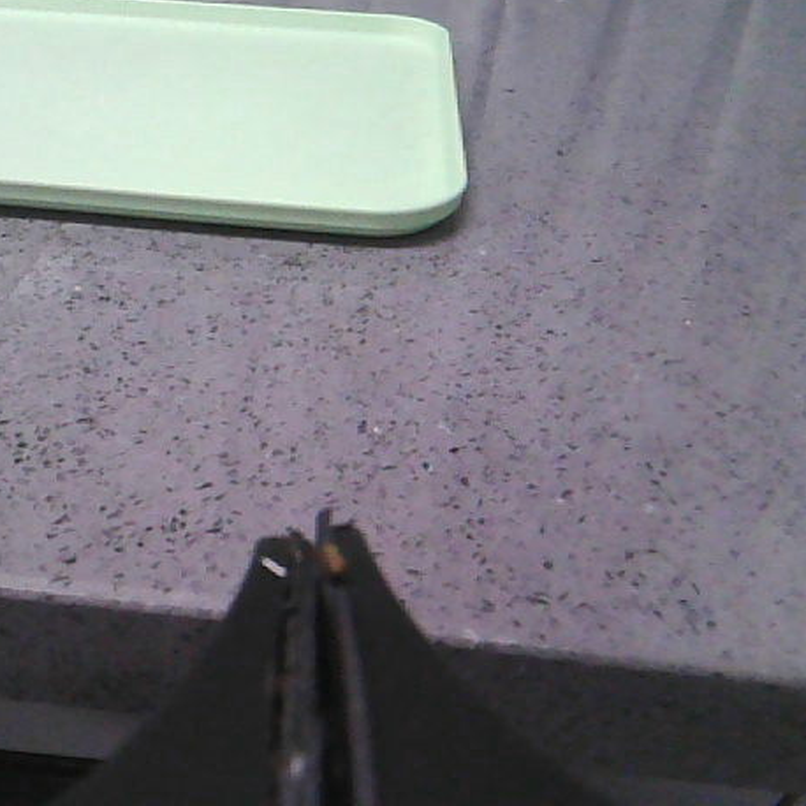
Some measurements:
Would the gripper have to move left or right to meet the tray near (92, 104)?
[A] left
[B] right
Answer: [A]
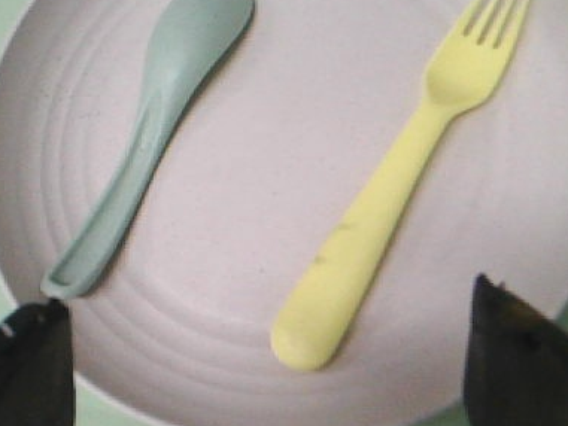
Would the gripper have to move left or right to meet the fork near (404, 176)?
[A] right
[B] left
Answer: [A]
